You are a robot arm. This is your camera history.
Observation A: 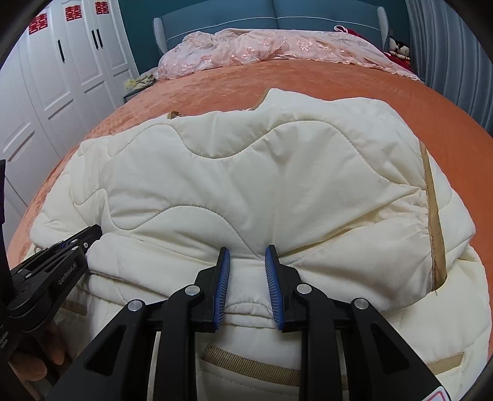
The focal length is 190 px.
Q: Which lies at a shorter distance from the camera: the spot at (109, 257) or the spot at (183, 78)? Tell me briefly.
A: That would be the spot at (109, 257).
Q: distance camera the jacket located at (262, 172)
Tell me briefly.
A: That's 11.8 cm.
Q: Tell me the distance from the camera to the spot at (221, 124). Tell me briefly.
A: Approximately 13.0 cm.
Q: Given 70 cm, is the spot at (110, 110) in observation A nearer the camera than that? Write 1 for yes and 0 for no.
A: 0
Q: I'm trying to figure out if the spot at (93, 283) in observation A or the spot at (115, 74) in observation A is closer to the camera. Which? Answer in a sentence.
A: The spot at (93, 283) in observation A is nearer the lens.
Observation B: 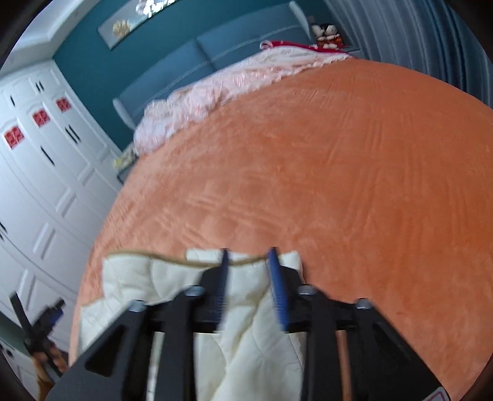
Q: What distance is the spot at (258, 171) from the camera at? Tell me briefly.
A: That's 41.4 cm.
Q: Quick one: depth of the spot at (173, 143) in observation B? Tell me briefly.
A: The depth is 105.2 cm.
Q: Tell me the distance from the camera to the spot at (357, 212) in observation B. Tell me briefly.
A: Around 23.5 cm.
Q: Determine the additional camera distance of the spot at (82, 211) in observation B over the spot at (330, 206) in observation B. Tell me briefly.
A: Roughly 91.5 cm farther from the camera.
